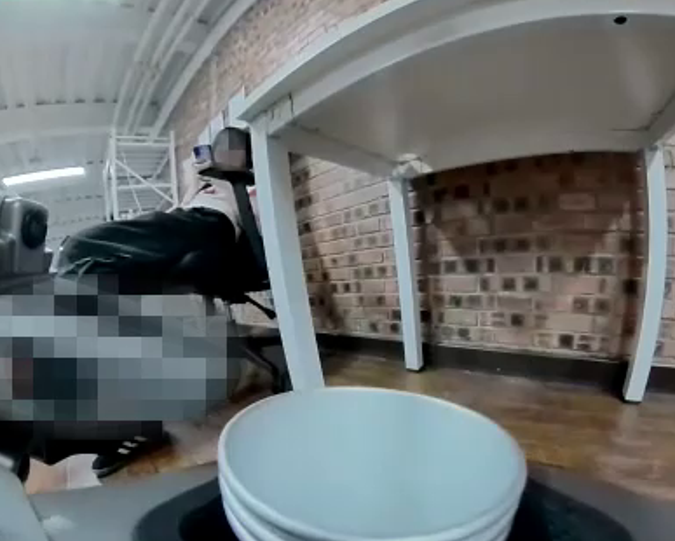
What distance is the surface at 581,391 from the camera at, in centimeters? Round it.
47 cm from the camera.
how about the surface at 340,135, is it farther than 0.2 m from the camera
yes
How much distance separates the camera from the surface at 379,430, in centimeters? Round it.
Roughly 9 cm.
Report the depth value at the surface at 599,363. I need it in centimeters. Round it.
The surface at 599,363 sits about 47 cm away.
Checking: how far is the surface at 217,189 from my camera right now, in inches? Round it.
The camera is 40 in from the surface at 217,189.
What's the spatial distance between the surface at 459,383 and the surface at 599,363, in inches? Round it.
approx 17 in
